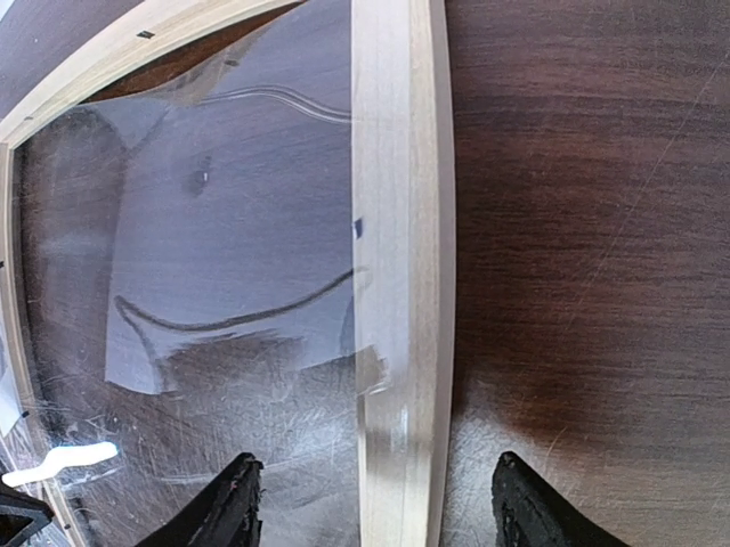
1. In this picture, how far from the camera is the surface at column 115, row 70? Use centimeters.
~13.9 cm
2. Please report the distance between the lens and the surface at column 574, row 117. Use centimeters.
~9.0 cm
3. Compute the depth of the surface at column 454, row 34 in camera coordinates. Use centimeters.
~9.9 cm
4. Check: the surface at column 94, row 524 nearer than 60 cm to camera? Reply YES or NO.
YES
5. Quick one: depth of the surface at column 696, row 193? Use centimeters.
~7.9 cm
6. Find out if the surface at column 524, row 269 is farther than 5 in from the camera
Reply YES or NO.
NO
